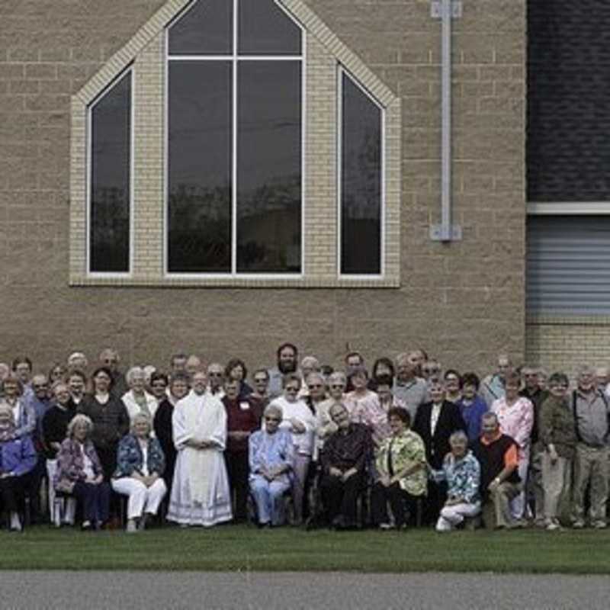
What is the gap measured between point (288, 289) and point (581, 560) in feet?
28.1

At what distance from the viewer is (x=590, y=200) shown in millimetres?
25109

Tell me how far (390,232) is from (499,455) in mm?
5371

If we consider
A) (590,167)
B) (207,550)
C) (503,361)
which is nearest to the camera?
(207,550)

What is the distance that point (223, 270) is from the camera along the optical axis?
24375mm

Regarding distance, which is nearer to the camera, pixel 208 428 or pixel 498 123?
pixel 208 428

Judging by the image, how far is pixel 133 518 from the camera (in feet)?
63.5

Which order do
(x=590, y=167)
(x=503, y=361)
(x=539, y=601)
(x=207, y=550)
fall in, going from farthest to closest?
1. (x=590, y=167)
2. (x=503, y=361)
3. (x=207, y=550)
4. (x=539, y=601)

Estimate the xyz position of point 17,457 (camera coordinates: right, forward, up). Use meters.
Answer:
(-3.05, 19.66, -1.62)

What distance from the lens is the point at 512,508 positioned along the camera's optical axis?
19.6 m

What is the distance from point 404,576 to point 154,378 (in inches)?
222

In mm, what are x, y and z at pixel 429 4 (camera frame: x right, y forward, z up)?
(1633, 24250, 3939)

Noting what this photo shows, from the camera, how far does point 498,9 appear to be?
24.2m

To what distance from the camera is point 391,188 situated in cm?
2416

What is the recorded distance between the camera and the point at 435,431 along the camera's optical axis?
19.9 metres

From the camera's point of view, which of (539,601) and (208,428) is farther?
(208,428)

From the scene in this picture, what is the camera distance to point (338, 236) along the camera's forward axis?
79.7 ft

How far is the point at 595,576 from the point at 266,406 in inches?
220

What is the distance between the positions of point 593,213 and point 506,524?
273 inches

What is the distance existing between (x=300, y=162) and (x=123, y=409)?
550 centimetres

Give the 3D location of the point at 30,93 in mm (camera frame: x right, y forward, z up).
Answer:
(-3607, 24297, 2776)

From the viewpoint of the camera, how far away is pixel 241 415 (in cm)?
2020

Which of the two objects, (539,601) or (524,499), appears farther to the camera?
(524,499)
